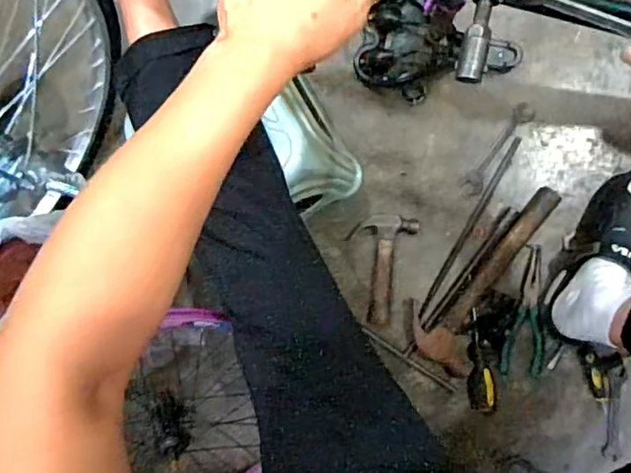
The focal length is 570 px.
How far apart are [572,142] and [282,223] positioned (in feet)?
1.577

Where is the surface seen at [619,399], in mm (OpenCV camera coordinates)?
(459, 246, 852)

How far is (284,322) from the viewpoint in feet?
2.181

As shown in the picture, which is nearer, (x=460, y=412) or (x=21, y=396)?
(x=21, y=396)

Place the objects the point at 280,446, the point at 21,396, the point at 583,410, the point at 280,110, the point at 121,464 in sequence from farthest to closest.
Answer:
the point at 583,410 → the point at 280,110 → the point at 280,446 → the point at 121,464 → the point at 21,396

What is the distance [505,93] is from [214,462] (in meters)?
0.767

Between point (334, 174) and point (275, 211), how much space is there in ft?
0.457

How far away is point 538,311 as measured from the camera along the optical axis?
870 mm

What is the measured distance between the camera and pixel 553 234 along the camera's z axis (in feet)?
2.856

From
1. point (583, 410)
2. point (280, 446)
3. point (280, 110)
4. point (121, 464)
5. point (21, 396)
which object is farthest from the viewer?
point (583, 410)

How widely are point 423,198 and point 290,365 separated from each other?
38.4cm

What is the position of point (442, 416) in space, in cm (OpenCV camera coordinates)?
(19.9, 28.2, 88.7)

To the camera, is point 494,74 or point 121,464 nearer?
point 121,464

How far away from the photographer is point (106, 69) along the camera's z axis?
876 millimetres

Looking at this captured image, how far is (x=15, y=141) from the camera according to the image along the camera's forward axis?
0.718 meters

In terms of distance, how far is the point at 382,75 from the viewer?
891 mm

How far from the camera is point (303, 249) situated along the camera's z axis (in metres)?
0.703

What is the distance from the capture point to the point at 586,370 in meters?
0.861

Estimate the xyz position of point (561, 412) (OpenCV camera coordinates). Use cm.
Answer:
(37.9, 27.2, 87.3)

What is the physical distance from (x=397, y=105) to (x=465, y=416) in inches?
19.80

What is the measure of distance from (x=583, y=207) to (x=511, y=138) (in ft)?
0.494

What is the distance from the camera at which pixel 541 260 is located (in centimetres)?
87.4

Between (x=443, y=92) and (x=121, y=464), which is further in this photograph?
(x=443, y=92)
